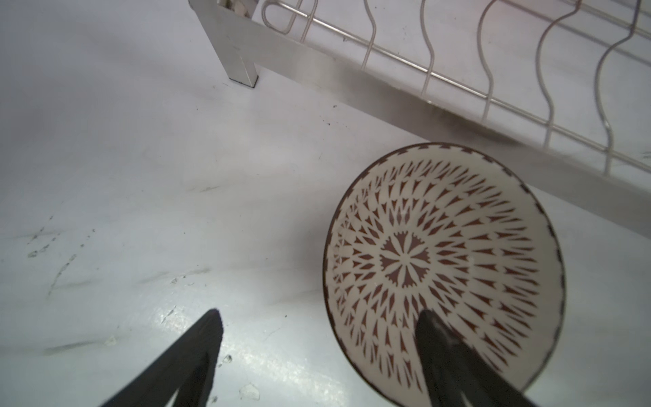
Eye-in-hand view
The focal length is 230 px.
> Compared with the dish rack at pixel column 297, row 43, which side is the brown-patterned bowl at pixel column 441, row 238 on in the image, left or right?
right
> The brown-patterned bowl at pixel column 441, row 238 is the goal; which way does the dish rack at pixel column 297, row 43 move relative to the camera: farther or closer?
farther
> Is the brown-patterned bowl at pixel column 441, row 238 down or up from the dish rack at pixel column 297, row 43, going by the image?
down
